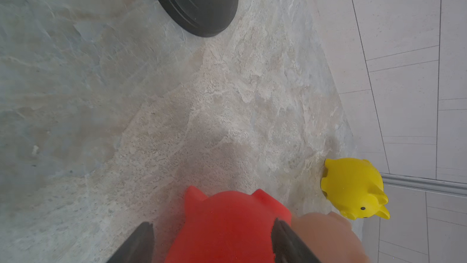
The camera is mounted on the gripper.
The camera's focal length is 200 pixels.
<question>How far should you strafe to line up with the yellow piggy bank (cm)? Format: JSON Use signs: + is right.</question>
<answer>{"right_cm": 27.4}</answer>
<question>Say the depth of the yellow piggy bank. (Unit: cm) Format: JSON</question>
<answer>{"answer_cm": 39.2}</answer>
